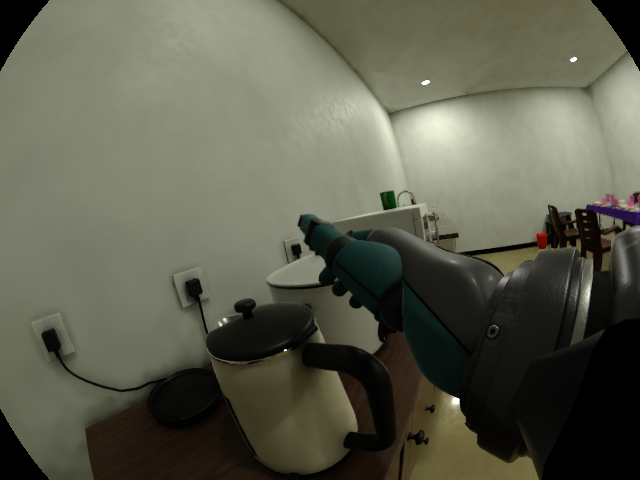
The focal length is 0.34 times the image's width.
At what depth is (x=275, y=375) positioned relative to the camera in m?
0.152

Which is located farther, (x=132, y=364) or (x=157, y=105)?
(x=157, y=105)

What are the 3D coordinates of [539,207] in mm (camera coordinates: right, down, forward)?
(3839, -568, 2394)

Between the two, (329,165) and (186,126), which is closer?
(186,126)

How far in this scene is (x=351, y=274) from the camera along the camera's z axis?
0.095m

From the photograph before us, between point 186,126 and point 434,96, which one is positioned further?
point 434,96

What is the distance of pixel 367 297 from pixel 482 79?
4.145 metres

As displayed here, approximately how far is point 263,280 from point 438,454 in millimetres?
1149

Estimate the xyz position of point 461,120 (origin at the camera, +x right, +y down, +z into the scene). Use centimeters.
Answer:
(249.7, -210.9, 287.3)

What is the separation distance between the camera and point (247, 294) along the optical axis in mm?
618

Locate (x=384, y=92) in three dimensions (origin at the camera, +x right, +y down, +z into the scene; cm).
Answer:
(99.5, -227.6, 272.8)

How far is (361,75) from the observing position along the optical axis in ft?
7.316

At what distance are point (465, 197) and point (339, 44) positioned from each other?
3081 millimetres

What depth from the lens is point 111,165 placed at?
308 millimetres

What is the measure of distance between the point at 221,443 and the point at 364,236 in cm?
36.8

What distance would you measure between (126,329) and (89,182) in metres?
0.326

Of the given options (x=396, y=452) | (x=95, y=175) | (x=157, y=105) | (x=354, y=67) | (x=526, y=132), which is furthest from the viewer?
(x=526, y=132)

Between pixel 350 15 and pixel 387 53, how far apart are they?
2.620 feet

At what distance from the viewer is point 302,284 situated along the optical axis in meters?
0.366

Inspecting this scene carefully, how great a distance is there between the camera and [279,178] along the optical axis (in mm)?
805

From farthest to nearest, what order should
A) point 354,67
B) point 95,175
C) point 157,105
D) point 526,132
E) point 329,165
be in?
point 526,132 > point 354,67 > point 329,165 > point 157,105 > point 95,175

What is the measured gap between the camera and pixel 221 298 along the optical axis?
54.0 centimetres

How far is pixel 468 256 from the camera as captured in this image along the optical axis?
0.071 m
